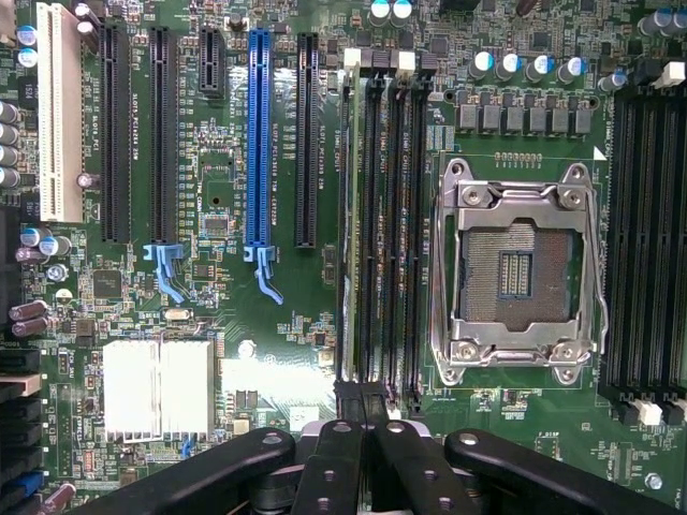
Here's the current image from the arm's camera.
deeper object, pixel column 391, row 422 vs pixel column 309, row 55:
pixel column 309, row 55
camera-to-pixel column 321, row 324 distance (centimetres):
19.3
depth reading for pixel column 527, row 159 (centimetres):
19.2
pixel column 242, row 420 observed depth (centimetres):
19.3
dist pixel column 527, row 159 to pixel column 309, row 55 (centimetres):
10.8
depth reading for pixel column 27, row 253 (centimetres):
17.3
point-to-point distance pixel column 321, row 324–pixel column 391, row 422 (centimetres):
8.2
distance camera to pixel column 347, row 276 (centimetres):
18.7
